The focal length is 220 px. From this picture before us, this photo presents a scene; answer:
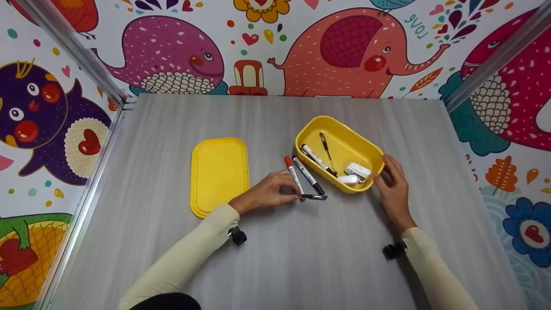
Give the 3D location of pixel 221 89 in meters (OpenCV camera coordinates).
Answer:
(-0.192, -0.217, 0.794)

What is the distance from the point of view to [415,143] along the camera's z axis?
729 millimetres

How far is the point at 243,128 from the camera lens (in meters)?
0.750

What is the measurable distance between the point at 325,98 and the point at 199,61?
44.3 cm

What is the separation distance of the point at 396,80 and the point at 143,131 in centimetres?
86.2

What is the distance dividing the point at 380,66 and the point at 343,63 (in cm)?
11.8

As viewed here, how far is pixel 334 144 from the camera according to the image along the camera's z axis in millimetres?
714

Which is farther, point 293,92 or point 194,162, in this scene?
point 293,92

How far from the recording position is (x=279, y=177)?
546 mm

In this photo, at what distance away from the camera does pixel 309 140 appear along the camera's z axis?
727 millimetres

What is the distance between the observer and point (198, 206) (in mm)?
622

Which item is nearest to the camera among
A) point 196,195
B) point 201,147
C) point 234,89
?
point 196,195

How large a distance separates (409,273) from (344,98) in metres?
0.565

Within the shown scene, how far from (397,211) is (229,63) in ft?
2.057

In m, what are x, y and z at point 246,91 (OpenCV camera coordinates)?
(-0.106, -0.213, 0.798)

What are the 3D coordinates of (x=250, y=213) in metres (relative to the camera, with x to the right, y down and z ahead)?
(-0.070, 0.174, 0.623)

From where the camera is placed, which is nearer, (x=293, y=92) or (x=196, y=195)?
(x=196, y=195)

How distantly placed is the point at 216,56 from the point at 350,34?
0.386 meters

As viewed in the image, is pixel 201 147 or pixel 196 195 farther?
pixel 201 147

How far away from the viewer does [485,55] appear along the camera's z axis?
0.652 metres

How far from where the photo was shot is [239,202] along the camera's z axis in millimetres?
535

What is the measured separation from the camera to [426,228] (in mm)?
614

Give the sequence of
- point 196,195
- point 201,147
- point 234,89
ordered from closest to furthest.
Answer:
1. point 196,195
2. point 201,147
3. point 234,89
